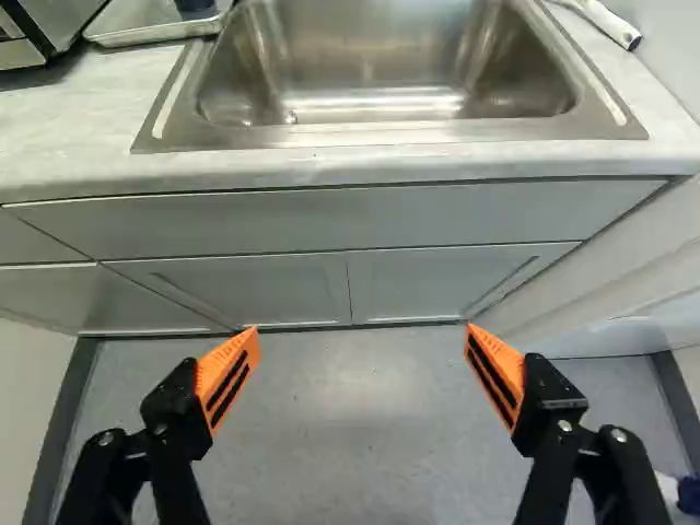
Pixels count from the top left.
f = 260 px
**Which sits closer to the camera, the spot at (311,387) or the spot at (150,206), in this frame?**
the spot at (150,206)

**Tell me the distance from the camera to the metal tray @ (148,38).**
0.407m

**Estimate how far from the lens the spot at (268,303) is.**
0.769m

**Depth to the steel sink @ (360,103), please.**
0.670m

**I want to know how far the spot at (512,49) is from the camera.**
0.489m

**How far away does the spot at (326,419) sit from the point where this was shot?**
0.949m

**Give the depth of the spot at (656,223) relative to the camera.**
0.403m

